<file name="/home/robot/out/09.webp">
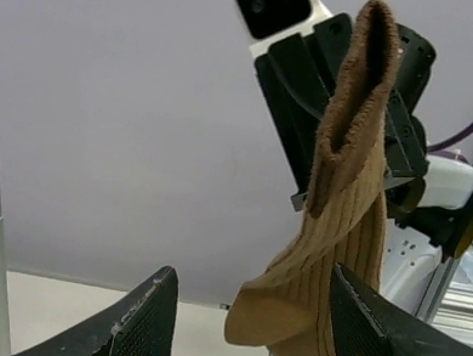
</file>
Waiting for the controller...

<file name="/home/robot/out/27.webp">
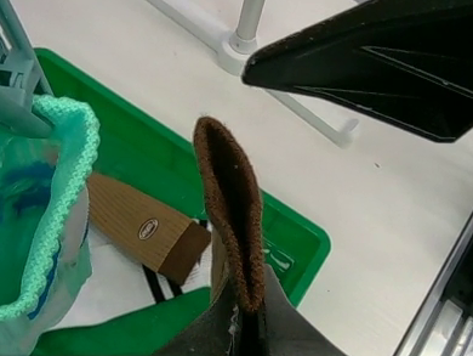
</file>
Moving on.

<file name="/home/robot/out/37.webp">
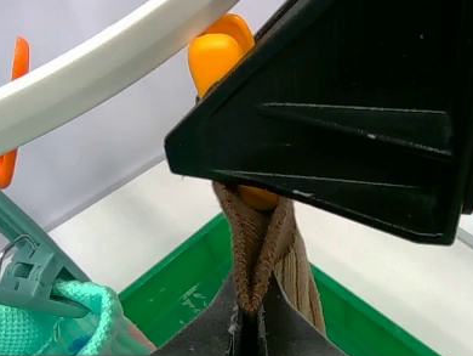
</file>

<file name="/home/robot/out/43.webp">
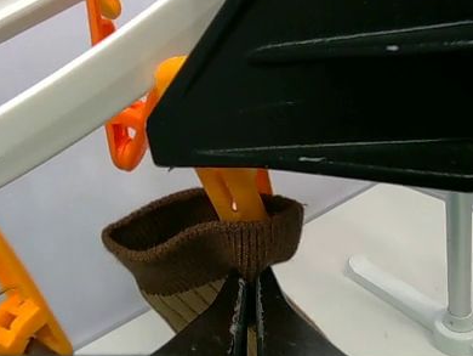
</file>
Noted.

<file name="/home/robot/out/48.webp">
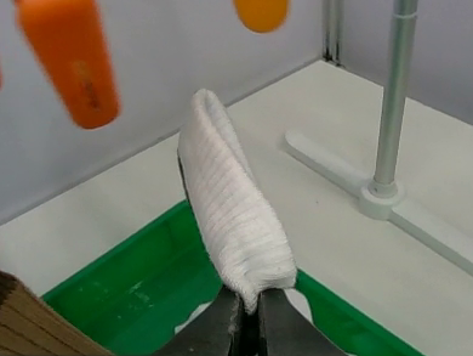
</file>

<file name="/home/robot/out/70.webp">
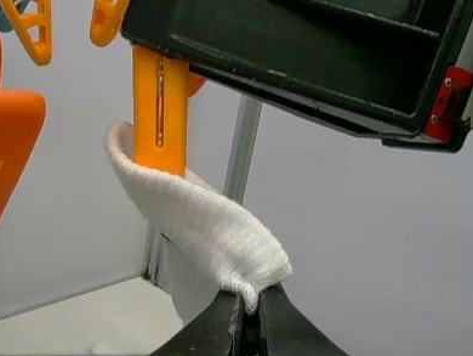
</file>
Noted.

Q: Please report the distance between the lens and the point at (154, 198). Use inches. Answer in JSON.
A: {"value_in": 5}
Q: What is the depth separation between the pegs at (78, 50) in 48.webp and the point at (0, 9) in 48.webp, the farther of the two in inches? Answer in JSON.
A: {"value_in": 19}
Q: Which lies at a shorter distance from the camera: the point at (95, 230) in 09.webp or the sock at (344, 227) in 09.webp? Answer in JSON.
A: {"value": "sock at (344, 227) in 09.webp"}
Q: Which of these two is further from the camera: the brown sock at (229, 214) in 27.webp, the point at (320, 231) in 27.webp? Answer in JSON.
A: {"value": "point at (320, 231) in 27.webp"}
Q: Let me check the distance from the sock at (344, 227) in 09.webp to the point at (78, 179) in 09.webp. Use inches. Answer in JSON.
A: {"value_in": 29}
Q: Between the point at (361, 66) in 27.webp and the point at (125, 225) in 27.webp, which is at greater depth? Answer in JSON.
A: {"value": "point at (125, 225) in 27.webp"}
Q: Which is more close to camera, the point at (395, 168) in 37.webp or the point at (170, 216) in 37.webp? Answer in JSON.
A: {"value": "point at (395, 168) in 37.webp"}
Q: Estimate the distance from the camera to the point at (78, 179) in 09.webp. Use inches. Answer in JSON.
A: {"value_in": 32}
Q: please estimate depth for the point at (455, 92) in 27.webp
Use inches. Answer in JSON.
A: {"value_in": 6}
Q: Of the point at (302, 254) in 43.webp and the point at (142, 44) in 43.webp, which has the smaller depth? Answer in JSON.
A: {"value": "point at (142, 44) in 43.webp"}
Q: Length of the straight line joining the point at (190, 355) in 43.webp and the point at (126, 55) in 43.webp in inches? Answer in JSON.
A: {"value_in": 3}
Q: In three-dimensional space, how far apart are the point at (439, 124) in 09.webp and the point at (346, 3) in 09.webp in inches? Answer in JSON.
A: {"value_in": 10}
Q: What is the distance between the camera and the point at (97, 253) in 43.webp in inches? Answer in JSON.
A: {"value_in": 27}
